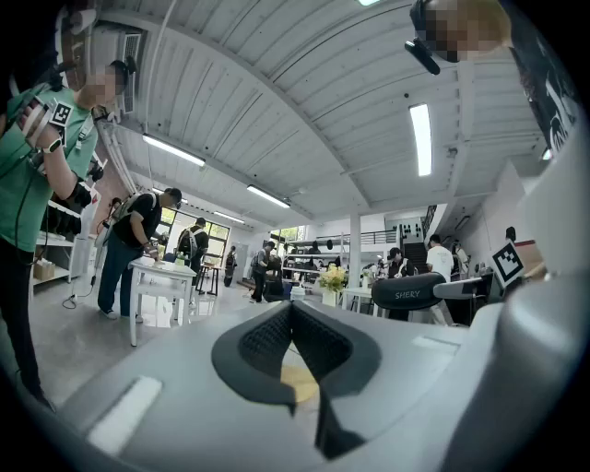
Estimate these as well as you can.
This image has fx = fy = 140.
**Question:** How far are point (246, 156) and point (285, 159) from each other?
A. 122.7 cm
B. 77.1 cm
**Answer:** B. 77.1 cm

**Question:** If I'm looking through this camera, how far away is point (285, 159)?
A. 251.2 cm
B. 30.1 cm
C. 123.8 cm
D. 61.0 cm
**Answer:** A. 251.2 cm

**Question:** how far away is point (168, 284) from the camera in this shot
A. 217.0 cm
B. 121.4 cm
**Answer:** B. 121.4 cm

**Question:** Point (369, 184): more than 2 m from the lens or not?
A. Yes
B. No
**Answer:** A. Yes

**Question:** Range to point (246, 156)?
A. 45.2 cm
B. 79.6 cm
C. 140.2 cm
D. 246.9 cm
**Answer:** D. 246.9 cm

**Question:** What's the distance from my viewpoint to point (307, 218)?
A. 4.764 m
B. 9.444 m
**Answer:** A. 4.764 m

